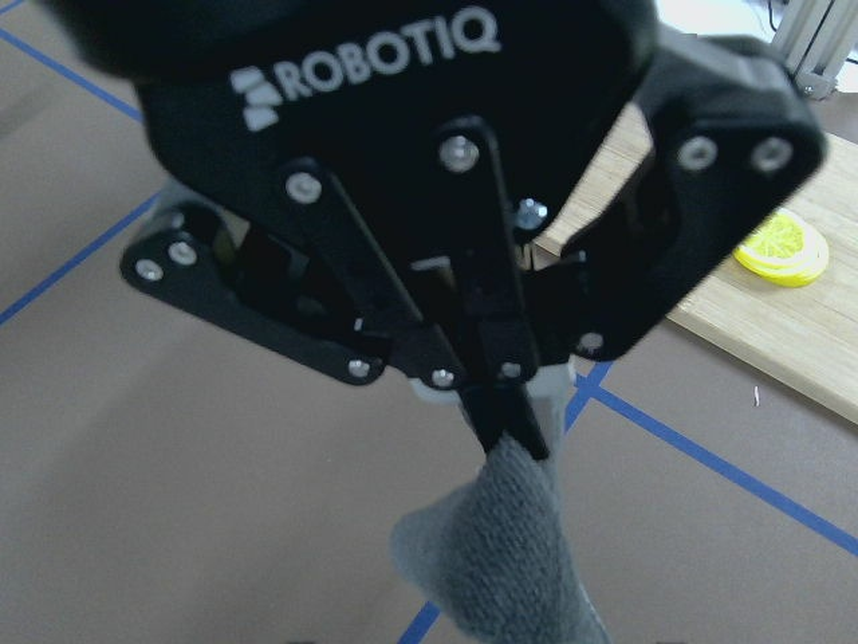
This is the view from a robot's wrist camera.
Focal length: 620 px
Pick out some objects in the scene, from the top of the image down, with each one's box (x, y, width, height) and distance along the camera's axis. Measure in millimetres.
wooden cutting board: [538, 107, 320, 316]; 422 mm
yellow lemon slice: [733, 209, 97, 78]; 441 mm

